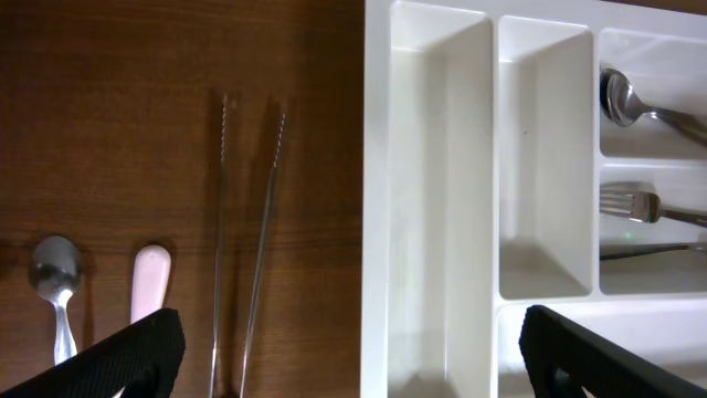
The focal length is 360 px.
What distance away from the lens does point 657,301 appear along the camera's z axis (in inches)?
10.48

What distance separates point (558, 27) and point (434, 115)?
4.17 inches

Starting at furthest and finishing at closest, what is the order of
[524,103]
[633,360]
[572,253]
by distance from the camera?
[524,103] > [572,253] > [633,360]

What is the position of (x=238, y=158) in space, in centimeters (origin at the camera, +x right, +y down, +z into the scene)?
(-8.3, -3.0, 25.7)

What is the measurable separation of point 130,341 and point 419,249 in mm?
228

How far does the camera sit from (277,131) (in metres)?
0.26

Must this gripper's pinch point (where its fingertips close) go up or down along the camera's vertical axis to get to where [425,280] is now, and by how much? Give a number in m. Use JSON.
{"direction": "down", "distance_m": 0.029}

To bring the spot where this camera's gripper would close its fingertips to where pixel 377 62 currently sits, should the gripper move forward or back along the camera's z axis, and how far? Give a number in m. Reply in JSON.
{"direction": "forward", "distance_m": 0.131}

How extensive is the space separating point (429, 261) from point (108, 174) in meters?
0.24

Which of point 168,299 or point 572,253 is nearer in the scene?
point 168,299

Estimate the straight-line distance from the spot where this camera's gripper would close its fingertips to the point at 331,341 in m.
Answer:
0.19

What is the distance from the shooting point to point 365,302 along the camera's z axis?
0.723ft

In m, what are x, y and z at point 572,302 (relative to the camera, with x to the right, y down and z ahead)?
(0.156, 0.073, 0.254)

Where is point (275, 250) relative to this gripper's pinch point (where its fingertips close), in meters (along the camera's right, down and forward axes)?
(-0.056, 0.002, 0.165)

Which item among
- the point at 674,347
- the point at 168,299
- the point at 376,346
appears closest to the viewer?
the point at 376,346

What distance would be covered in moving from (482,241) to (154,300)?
0.23 meters

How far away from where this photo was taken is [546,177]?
29.4cm

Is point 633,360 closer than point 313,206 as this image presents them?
Yes

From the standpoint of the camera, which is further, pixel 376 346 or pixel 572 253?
pixel 572 253

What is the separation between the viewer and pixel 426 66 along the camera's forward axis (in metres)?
0.28

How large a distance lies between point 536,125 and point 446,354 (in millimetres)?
202

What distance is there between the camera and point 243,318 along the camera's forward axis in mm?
255

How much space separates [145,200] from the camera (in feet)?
0.80

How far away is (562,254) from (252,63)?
278mm

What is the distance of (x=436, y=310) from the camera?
28.2 cm

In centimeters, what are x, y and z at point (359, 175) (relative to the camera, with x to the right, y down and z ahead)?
(0.4, -1.9, 27.3)

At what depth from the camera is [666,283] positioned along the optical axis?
293 mm
